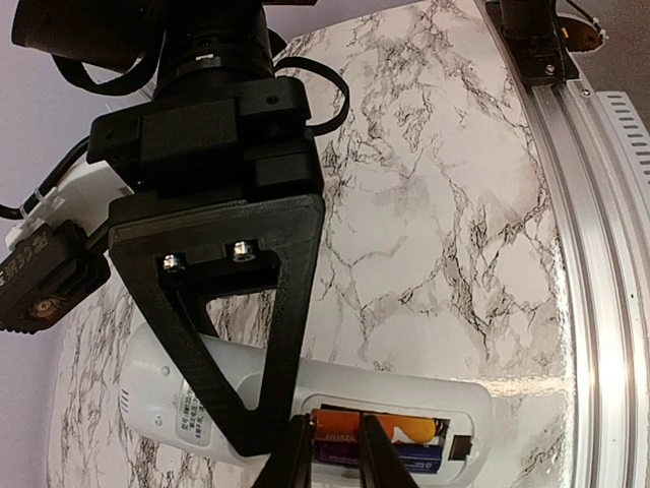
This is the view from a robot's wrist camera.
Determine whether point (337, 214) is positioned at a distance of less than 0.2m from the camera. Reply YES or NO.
NO.
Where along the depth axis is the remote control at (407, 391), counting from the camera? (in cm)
10.4
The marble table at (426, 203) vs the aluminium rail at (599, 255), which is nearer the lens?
aluminium rail
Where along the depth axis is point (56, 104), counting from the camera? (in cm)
49.0
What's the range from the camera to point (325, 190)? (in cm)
34.6
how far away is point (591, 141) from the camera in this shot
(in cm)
24.4
